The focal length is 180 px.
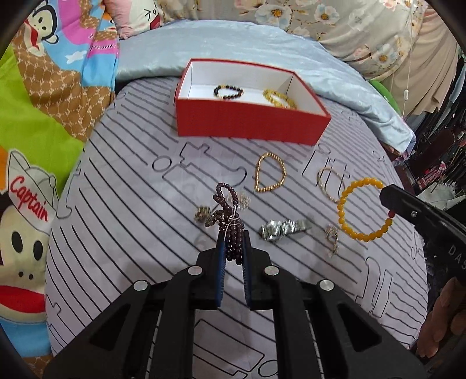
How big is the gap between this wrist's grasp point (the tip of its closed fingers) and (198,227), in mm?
66

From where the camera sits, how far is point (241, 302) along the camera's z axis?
15.1cm

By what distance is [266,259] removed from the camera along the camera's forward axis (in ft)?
0.29

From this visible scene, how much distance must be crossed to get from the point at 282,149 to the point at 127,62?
449mm

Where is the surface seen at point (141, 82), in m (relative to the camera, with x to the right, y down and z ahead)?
(-0.210, -0.245, 0.321)

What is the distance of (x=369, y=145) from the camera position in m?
0.33

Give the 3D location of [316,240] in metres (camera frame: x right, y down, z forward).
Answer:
(0.103, 0.062, 0.197)

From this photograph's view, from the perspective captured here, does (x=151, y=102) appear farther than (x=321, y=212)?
Yes

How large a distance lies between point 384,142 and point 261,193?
590 millimetres

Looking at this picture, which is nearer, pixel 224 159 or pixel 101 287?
pixel 101 287

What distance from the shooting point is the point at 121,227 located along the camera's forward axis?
6.56 inches

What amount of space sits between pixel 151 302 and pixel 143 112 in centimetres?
30.0

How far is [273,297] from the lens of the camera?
66 millimetres

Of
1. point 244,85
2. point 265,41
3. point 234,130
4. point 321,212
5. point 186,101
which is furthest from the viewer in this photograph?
point 265,41

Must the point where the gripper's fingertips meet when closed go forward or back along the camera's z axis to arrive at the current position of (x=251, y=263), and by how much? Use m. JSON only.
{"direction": "back", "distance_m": 0.045}

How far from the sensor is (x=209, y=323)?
0.14 m

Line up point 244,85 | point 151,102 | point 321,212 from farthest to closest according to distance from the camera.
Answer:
point 244,85 > point 151,102 > point 321,212

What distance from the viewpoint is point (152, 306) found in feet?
0.20

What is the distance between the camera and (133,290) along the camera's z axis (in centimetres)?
6.2

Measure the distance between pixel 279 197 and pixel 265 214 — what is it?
3.0 centimetres

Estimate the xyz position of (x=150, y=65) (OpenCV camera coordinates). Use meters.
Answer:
(-0.189, -0.283, 0.307)

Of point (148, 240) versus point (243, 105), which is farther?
point (243, 105)

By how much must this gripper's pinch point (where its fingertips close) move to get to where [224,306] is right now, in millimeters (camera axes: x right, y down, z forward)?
(-7, 79, 16)

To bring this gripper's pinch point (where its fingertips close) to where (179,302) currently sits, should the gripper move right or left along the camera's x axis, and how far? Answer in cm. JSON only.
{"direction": "left", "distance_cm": 2.1}

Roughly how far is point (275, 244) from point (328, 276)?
0.266 feet

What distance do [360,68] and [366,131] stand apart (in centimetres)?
96.0

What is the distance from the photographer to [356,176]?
0.865 ft
